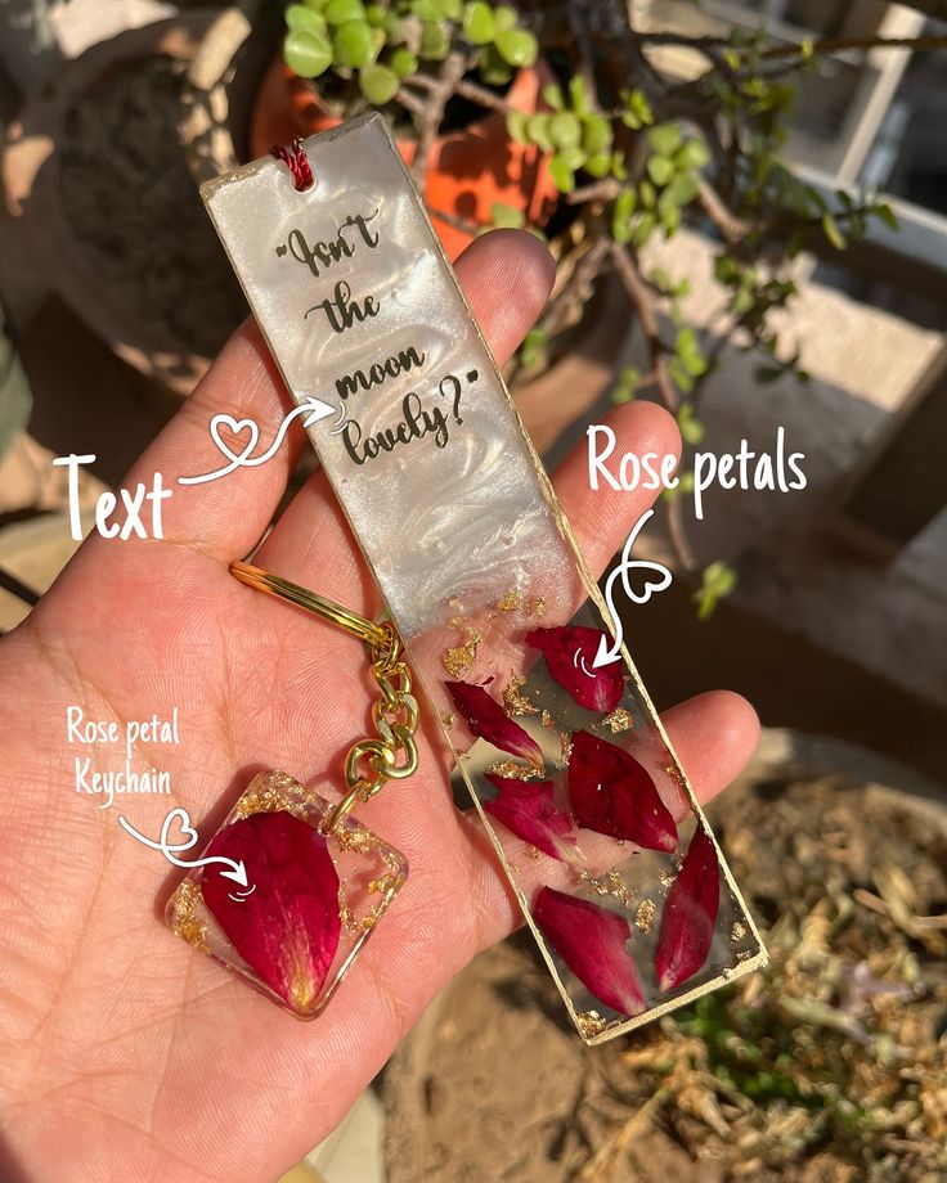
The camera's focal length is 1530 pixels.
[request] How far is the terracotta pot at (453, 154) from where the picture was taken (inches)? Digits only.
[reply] 33.0
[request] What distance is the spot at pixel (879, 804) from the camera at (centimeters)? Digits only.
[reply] 86.7
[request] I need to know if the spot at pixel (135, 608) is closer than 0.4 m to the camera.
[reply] No.
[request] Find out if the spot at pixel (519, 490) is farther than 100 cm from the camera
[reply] No.
